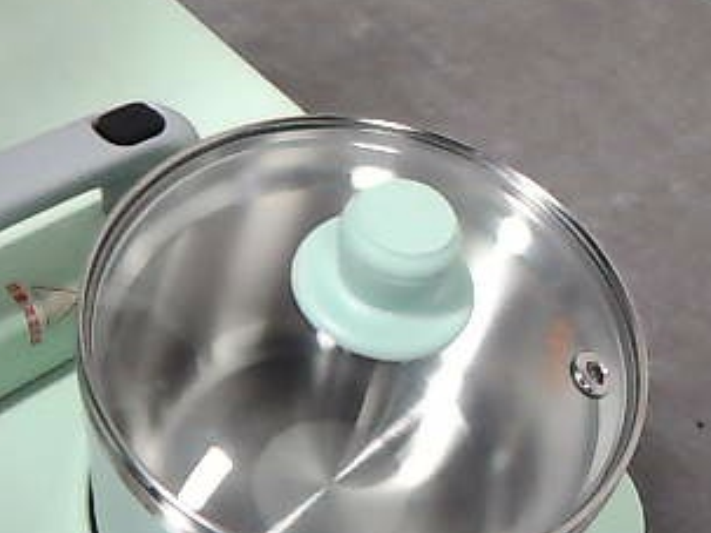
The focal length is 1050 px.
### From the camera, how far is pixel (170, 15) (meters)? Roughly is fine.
0.46 meters

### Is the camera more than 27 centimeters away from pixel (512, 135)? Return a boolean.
True

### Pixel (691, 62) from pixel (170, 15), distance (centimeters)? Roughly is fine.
35 centimeters

